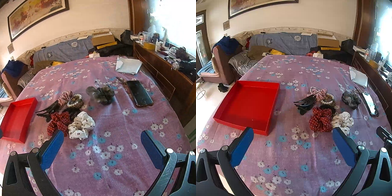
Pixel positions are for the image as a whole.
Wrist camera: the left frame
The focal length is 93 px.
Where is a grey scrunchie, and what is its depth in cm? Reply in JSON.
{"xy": [101, 93], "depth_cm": 32.0}
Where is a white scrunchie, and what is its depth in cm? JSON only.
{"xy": [81, 125], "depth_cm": 26.5}
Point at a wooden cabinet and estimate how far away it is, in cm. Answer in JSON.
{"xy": [164, 70], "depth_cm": 46.9}
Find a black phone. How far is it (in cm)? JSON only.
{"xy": [140, 93], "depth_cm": 36.1}
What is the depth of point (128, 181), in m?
0.164
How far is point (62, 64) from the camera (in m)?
0.697
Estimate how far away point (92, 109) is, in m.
0.335
